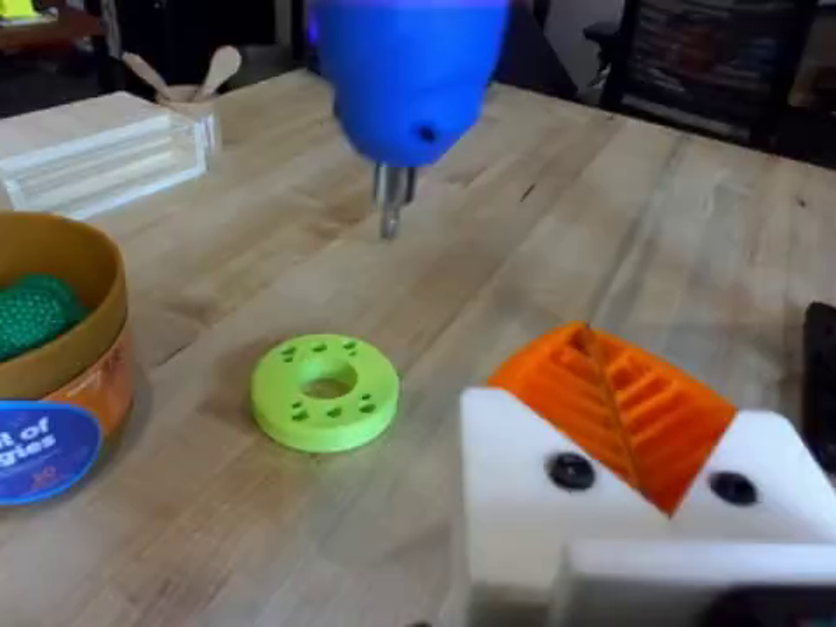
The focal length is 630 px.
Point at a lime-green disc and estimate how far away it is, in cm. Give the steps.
Location: (324, 382)
Opposite edges: (249, 393), (397, 393)
Apparent size = 397 − 249 = 148 px
Physical size ≈ 8.6 cm
Distance from the camera = focal length × physical size / apparent size = 630 × 8.6 / 148 = 36.6 cm
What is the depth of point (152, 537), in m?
0.31
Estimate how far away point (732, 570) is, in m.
0.08
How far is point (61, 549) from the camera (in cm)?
30.0
